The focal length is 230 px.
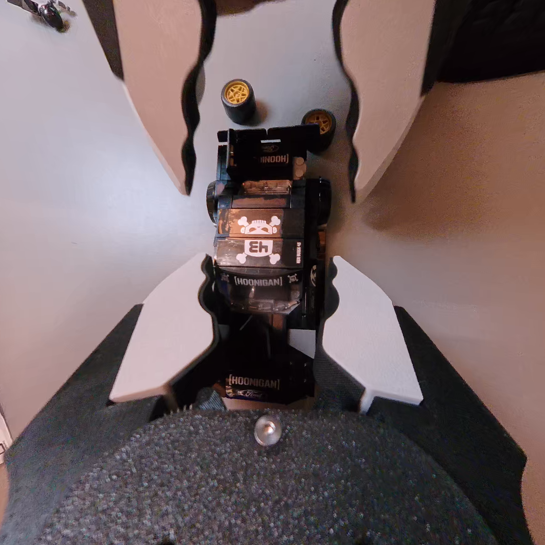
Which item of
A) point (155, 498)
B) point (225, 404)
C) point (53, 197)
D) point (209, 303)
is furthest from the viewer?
point (53, 197)

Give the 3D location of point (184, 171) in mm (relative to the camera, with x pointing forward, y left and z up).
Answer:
(113, 43, 50)

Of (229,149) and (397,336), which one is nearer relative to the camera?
(397,336)

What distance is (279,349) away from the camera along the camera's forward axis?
0.413ft

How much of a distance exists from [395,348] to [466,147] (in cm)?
17.0

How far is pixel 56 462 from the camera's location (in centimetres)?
4.7

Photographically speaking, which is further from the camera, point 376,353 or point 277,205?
point 277,205

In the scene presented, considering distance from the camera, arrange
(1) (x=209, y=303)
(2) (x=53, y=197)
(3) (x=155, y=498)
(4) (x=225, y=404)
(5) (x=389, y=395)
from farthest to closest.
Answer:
(2) (x=53, y=197)
(4) (x=225, y=404)
(1) (x=209, y=303)
(5) (x=389, y=395)
(3) (x=155, y=498)

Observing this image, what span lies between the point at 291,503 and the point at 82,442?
46mm

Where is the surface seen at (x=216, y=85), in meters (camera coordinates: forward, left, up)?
(0.182, 0.044, 0.149)

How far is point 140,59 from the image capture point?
0.264 ft

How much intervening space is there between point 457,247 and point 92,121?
0.966ft

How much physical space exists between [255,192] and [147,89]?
68mm

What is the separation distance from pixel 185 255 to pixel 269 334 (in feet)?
0.291

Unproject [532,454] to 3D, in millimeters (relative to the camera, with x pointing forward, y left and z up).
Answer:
(134, -152, -107)

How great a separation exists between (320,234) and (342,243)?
1.8 cm

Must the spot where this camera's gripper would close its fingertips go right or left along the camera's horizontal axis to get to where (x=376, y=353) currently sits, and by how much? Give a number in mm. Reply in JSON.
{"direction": "right", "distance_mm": 34}

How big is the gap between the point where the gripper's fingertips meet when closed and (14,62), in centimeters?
29.4

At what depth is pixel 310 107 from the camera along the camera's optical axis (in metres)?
0.173

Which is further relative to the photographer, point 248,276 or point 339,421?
point 248,276

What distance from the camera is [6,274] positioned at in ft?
0.586

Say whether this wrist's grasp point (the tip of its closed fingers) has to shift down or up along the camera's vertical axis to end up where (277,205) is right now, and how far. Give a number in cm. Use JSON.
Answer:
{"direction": "up", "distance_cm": 2.7}

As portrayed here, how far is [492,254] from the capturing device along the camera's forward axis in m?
0.149

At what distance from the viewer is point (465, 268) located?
0.150 meters

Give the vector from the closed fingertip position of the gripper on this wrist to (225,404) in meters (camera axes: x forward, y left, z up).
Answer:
(0.009, 0.030, -0.098)

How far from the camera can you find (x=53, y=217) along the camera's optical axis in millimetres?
181

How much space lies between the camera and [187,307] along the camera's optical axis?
0.086 meters
